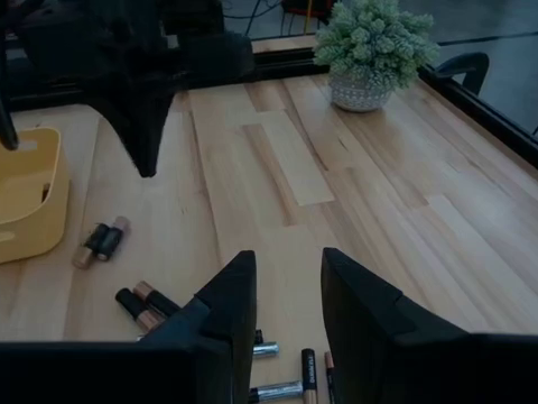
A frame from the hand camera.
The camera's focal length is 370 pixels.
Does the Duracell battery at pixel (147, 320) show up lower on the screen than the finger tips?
yes
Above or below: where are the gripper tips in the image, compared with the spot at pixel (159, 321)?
above
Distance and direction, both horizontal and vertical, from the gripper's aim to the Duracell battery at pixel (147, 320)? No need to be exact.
left by 90 millimeters, down by 133 millimeters
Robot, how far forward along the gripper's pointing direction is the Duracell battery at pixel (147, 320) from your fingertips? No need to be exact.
143 millimeters
